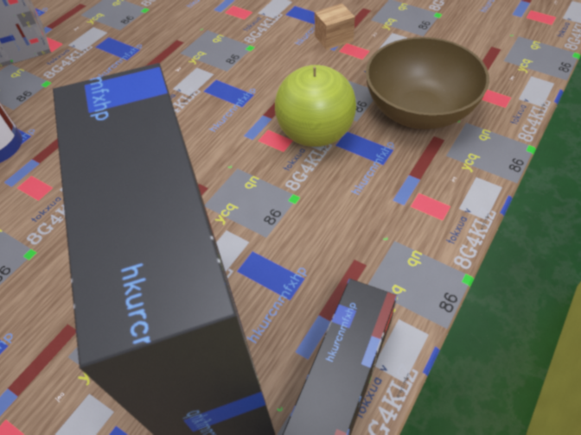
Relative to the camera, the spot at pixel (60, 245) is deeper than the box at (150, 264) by 0.269 meters.
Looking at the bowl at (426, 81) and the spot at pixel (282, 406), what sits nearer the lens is the spot at pixel (282, 406).
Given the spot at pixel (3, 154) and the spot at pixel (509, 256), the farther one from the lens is the spot at pixel (509, 256).
